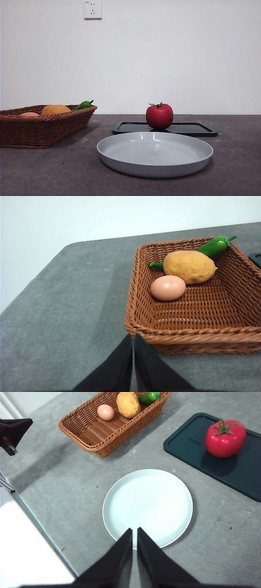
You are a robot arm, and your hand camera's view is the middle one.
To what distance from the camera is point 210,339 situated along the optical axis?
0.19 m

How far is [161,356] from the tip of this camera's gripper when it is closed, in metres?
0.14

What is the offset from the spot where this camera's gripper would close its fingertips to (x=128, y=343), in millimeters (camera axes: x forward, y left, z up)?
(-17, 4, 2)

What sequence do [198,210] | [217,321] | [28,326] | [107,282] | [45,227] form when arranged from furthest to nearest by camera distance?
[45,227] → [198,210] → [107,282] → [28,326] → [217,321]

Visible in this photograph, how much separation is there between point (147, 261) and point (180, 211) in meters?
0.34

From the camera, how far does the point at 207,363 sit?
0.754ft

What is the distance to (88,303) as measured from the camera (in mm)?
366

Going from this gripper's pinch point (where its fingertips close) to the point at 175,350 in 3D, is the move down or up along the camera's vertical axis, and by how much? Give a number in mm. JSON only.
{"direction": "down", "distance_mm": 40}

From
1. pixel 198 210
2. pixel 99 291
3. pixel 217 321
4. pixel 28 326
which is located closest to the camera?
pixel 217 321

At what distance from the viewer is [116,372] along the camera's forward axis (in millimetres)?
78

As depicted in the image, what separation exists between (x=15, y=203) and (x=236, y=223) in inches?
30.82

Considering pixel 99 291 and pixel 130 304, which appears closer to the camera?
pixel 130 304

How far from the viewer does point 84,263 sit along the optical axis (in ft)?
1.77

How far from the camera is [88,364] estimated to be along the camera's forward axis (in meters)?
0.25

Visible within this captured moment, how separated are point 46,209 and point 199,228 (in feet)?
1.81

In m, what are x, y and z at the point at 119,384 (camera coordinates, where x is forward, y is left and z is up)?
(0.077, 0.006, -0.037)

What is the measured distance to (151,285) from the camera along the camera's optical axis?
31.6 centimetres

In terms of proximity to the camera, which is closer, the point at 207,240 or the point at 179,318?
the point at 179,318

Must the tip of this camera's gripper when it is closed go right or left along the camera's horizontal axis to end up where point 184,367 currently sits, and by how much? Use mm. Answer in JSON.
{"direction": "right", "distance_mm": 61}

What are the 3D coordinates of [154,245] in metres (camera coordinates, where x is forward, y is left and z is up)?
(0.429, -0.049, 0.113)

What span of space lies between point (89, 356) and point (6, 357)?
0.13 metres

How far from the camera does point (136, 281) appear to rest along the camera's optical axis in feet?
0.95

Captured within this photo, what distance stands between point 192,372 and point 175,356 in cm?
2.9

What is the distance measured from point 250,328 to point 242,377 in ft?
0.21

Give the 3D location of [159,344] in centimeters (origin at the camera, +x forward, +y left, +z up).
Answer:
(22.1, -3.1, -6.0)

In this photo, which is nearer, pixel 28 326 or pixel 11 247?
pixel 28 326

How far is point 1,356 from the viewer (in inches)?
10.92
